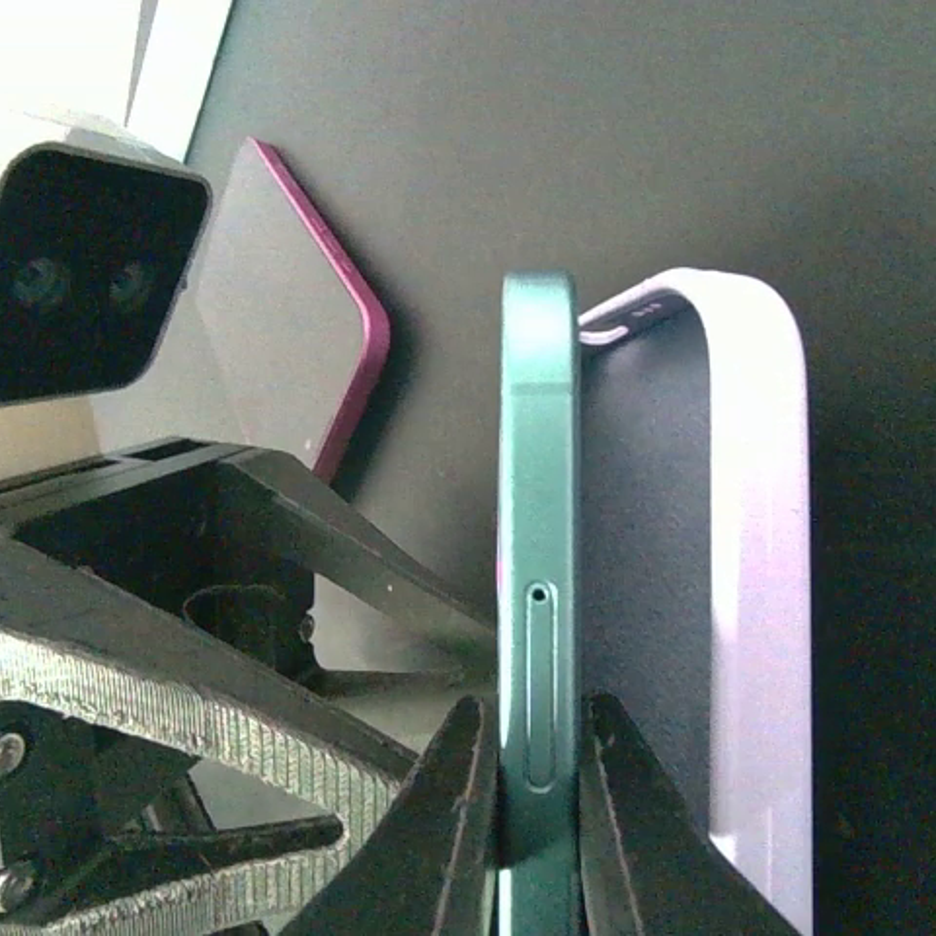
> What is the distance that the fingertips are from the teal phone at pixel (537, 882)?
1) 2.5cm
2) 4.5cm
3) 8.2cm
1)
